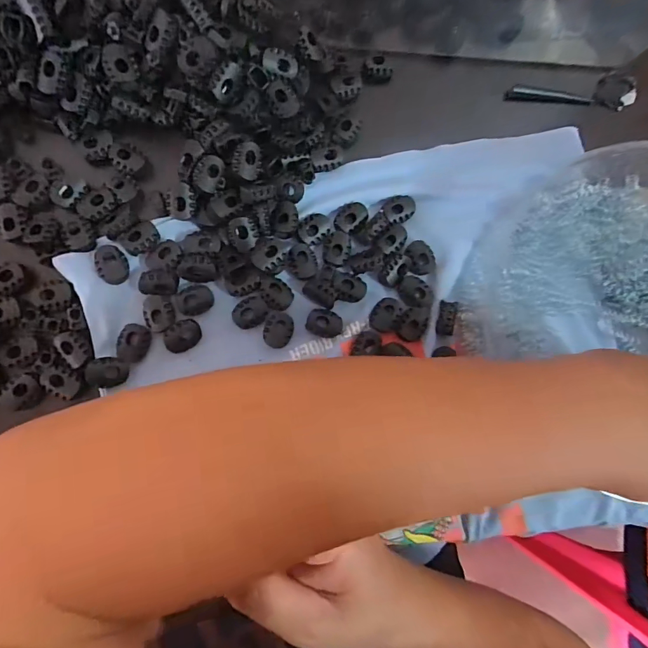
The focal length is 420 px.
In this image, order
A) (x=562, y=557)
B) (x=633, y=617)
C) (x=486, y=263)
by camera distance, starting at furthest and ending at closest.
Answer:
(x=562, y=557)
(x=633, y=617)
(x=486, y=263)

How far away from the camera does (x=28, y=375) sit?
235 millimetres

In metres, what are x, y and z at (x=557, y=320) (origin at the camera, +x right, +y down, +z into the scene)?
(0.149, -0.002, 0.270)

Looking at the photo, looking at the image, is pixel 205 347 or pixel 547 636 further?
pixel 547 636

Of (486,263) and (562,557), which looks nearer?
(486,263)

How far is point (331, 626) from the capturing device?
0.188 m

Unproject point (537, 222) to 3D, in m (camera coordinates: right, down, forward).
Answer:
(0.136, -0.065, 0.270)

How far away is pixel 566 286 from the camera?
0.892ft

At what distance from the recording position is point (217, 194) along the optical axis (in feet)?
0.810

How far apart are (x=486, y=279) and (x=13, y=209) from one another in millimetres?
287

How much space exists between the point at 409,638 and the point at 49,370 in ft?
0.804

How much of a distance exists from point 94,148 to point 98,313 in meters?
0.099

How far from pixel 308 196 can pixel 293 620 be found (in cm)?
22.7

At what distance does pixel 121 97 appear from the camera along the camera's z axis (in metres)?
0.247

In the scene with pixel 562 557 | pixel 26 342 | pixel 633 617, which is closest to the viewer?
pixel 26 342

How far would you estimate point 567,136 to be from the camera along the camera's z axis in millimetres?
291

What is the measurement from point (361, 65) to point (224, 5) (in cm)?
9.3

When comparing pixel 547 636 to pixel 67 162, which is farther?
pixel 547 636

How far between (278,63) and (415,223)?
0.125 metres

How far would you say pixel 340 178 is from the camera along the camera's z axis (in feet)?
0.896

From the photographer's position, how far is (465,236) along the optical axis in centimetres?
27.6

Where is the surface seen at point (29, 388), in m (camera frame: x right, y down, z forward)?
(-0.163, 0.036, 0.234)

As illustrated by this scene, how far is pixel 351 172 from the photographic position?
0.906 feet
